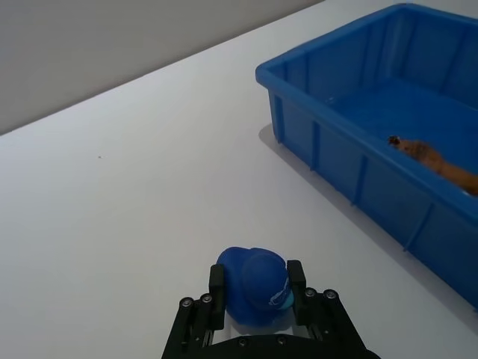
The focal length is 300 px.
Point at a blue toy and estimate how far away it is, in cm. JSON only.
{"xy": [259, 295], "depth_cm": 12.9}
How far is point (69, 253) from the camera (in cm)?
20.8
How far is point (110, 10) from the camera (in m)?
0.34
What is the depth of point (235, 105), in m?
0.32
